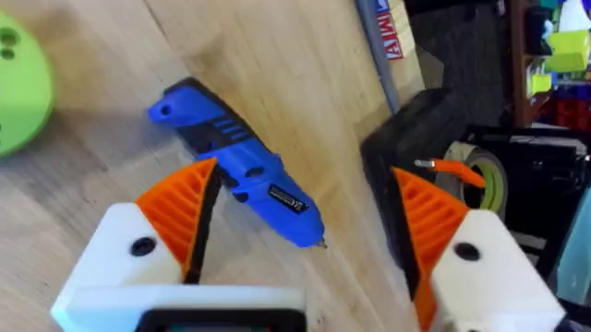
Going straight from the blue screwdriver at pixel x=241, y=166 to the surface at x=73, y=88 covers 125 millimetres.
In this image, the depth of the surface at x=245, y=236 is roughly 327 millimetres.
In camera coordinates, the blue screwdriver at pixel x=241, y=166 has a depth of 271 millimetres.
